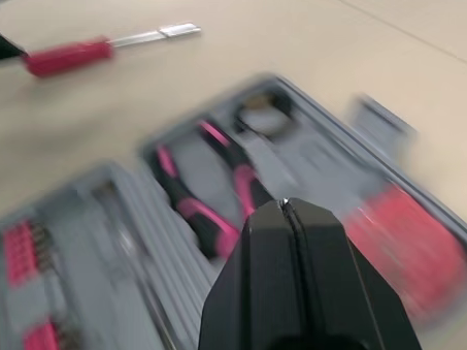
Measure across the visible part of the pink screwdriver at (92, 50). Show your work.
True size: about 17.5 cm
Edges: (27, 68), (195, 24)
Apparent size = sqrt((195 - 27)^2 + (68 - 24)^2) = 174 px
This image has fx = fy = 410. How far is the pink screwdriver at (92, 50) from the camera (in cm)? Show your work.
Distance = focal length * true size / apparent size = 410 * 17.5 / 174 = 41.2 cm
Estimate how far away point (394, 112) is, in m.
0.270
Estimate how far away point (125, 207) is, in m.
0.252
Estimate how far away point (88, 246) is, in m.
0.244
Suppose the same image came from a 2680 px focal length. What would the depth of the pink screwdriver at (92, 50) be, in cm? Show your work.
Distance = focal length * true size / apparent size = 2680 * 17.5 / 174 = 269.5 cm
